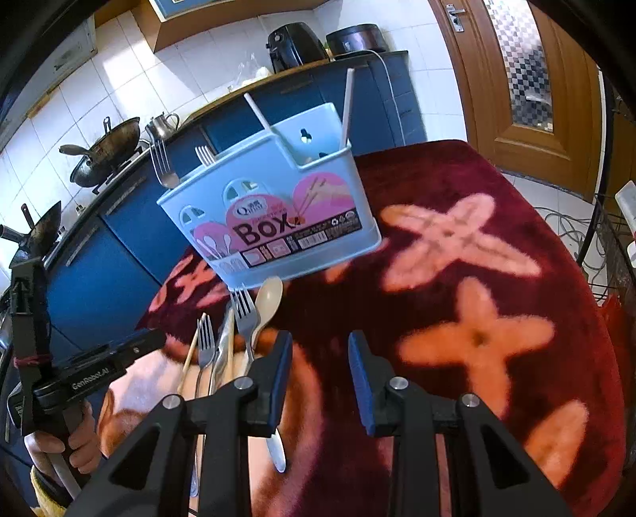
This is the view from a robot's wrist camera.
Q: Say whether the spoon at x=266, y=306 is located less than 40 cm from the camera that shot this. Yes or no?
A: Yes.
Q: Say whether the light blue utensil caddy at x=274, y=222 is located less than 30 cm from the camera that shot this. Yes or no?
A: Yes.
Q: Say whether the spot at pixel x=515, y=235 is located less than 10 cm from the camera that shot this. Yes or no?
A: No.
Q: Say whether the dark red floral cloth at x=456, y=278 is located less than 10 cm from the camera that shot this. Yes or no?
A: No.
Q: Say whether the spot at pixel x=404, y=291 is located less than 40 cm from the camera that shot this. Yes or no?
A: Yes.
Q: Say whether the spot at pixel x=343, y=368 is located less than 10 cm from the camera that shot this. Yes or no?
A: No.
